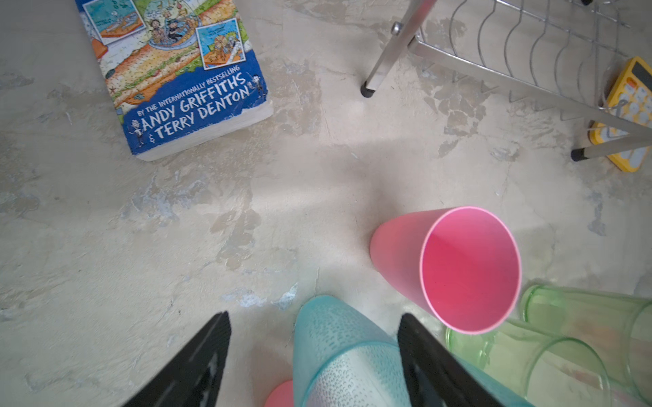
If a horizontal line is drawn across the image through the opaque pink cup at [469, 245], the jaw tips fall below it.
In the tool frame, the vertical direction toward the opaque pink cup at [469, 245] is down.
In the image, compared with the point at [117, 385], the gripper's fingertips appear higher.
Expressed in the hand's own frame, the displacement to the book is 0.109 m left, 0.079 m up and 0.163 m forward.
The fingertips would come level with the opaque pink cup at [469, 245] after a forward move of 0.095 m.
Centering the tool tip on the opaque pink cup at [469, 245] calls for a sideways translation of 0.138 m right.
